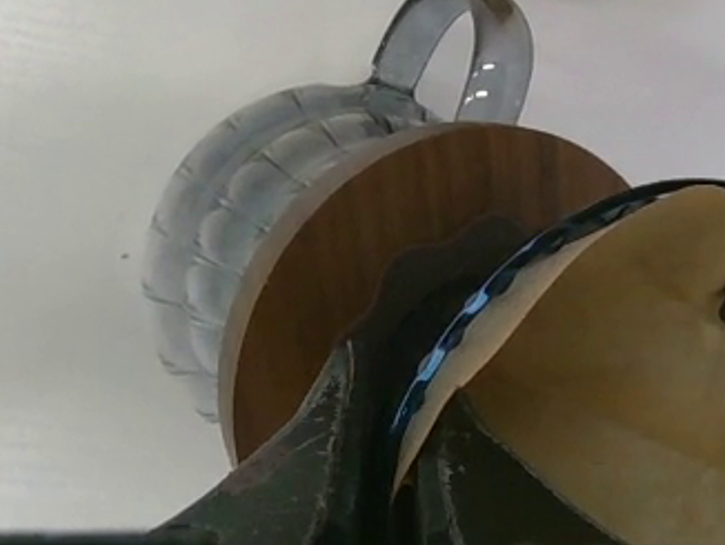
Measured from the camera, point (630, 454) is 14 cm away.
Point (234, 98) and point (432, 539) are 19 cm apart.
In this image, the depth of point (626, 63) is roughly 30 cm.
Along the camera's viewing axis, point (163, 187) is 25 cm out.
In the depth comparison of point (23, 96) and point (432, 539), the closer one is point (432, 539).
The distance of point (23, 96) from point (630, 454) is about 18 cm.
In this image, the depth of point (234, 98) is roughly 25 cm.
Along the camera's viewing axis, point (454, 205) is 15 cm out.
